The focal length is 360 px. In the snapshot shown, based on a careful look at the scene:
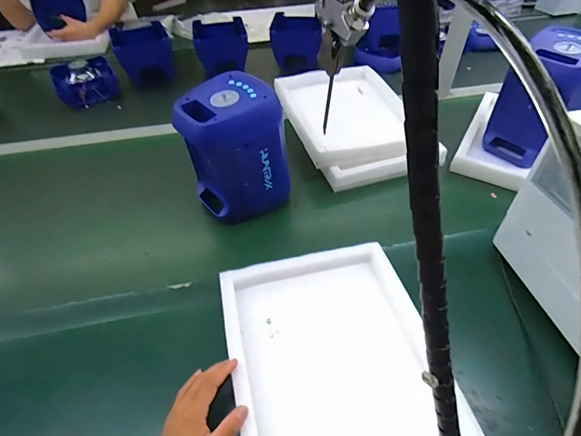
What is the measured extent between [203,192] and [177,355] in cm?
32.9

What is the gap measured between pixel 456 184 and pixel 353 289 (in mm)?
460

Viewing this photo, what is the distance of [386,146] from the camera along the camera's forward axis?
0.820 m

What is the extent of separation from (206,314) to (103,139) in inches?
23.65

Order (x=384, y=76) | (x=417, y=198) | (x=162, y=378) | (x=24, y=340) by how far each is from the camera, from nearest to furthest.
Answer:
(x=417, y=198)
(x=24, y=340)
(x=162, y=378)
(x=384, y=76)

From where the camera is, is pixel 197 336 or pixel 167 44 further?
pixel 167 44

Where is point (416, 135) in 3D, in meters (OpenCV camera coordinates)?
(0.073, -0.048, 0.208)

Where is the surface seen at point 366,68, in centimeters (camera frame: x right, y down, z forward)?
(21.8, -43.0, 103.3)

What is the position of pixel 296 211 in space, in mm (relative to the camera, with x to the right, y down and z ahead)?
(14, -14, 812)

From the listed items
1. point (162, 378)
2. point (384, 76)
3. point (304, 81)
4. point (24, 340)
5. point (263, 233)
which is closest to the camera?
point (24, 340)

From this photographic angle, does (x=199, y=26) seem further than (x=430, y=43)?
Yes

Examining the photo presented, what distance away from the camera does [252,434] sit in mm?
430

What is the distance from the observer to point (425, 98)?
0.197m

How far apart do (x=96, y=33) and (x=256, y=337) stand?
160.2cm

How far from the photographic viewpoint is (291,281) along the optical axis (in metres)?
0.609

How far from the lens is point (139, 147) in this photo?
104.3 cm

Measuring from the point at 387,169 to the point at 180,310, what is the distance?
53.1cm

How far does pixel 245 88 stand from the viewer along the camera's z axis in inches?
25.74

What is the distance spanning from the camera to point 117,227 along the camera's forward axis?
1310 mm

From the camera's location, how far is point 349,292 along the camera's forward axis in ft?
1.977

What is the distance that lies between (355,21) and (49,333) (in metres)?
0.632

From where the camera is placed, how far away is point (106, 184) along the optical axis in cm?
110.9

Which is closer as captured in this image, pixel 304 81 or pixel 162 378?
pixel 162 378
